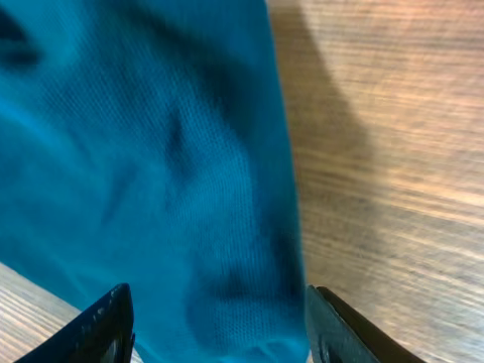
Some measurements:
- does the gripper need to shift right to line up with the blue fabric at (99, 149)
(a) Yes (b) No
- b
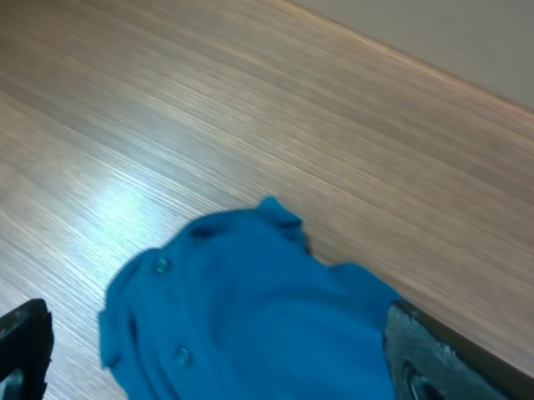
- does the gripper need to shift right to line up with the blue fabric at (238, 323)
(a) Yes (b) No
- a
